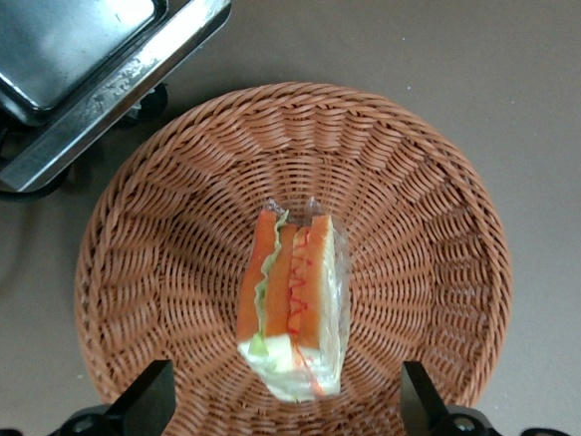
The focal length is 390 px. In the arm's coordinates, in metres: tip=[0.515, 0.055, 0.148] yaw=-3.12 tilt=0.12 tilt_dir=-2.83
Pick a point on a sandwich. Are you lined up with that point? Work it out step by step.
Sandwich: at (291, 303)
Where the gripper would land: (288, 351)
Gap right in the image ≈ 0.003 m
Gap up in the image ≈ 0.018 m
Image right, in the arm's axes = (cos(yaw), sin(yaw)) = (cos(-3.12), sin(-3.12)) = (-1.000, -0.022)
Image up, in the arm's axes = (-sin(yaw), cos(yaw)) = (0.022, -1.000)
Move = gap right × image right + gap up × image up = 0.003 × (-1.000, -0.022) + 0.018 × (0.022, -1.000) = (-0.003, -0.018) m
Goal = tip + move = (0.515, 0.055) + (-0.003, -0.018) = (0.512, 0.037) m
Distance to move = √((-0.003)² + (-0.018)²) = 0.018 m
Lined up (within 0.02 m)? 0.018 < 0.02, so yes
